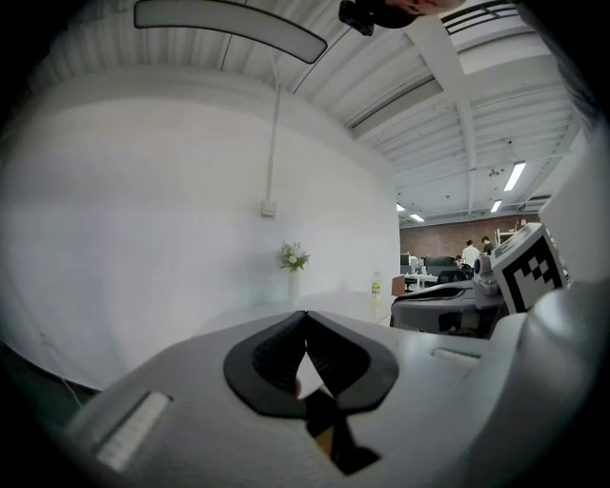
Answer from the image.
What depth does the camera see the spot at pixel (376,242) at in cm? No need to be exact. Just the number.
151
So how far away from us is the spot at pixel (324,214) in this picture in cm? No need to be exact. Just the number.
112
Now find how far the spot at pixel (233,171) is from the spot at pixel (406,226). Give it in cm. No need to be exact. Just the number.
649
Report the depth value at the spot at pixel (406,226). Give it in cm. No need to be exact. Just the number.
523
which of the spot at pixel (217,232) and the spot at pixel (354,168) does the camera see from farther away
spot at pixel (354,168)
